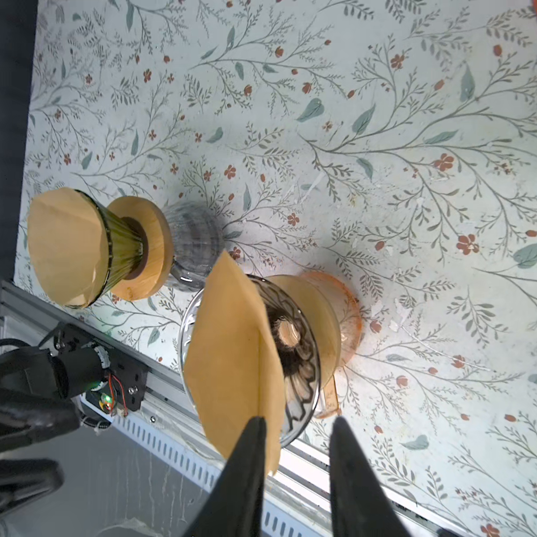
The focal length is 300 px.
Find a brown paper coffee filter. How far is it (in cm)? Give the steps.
Pixel: (233, 370)
Edge pixels: (185, 379), (277, 354)
Size in the image = sqrt((277 - 185)^2 + (379 - 354)^2) = 95 px
Physical size: about 5.1 cm
Distance = focal length * physical size / size in the image = 300 * 5.1 / 95 = 16.1 cm
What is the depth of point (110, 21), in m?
0.455
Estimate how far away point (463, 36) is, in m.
0.276
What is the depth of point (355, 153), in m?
0.320
